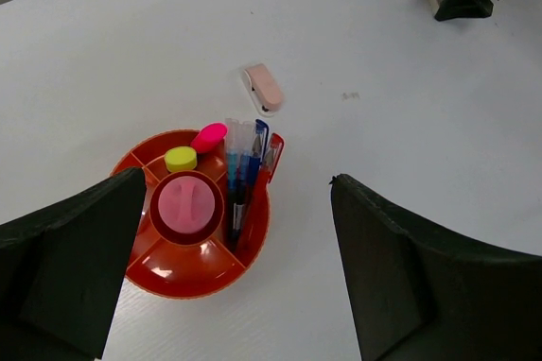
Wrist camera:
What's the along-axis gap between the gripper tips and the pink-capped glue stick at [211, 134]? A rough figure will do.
0.12 metres
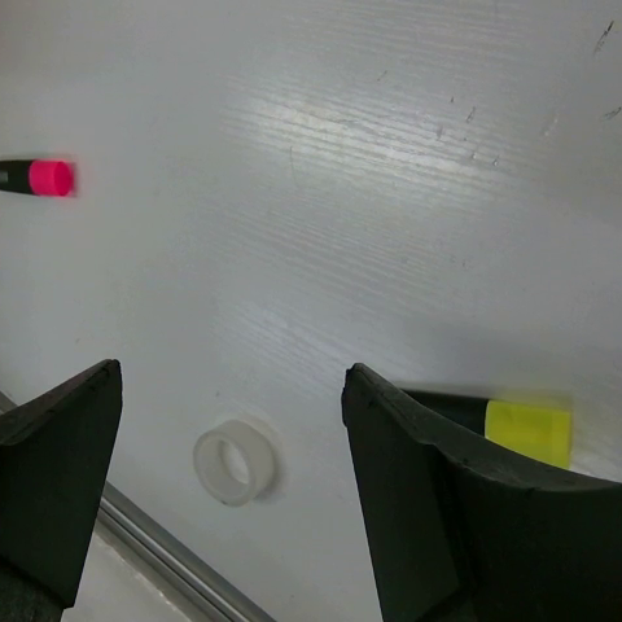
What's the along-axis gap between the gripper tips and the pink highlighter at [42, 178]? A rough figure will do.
0.23 metres
